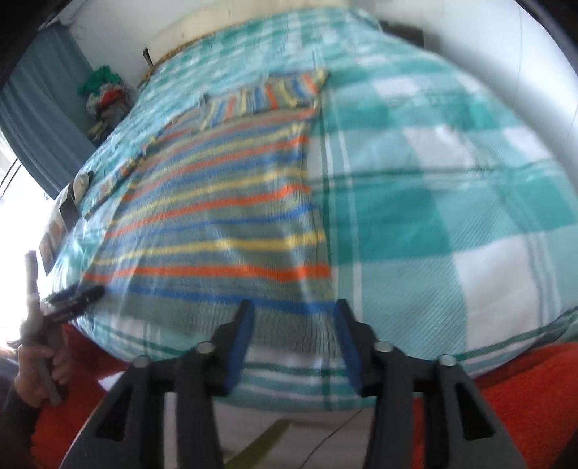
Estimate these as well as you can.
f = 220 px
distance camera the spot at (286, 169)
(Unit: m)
0.227 m.
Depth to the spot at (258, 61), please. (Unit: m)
0.576 m.
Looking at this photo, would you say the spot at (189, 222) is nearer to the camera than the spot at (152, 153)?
Yep.
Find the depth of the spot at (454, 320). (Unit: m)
0.117 m.
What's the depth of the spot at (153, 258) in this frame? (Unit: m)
0.222 m.
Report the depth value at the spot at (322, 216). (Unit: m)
0.188 m.
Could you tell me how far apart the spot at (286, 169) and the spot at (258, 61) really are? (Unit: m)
0.681 m.
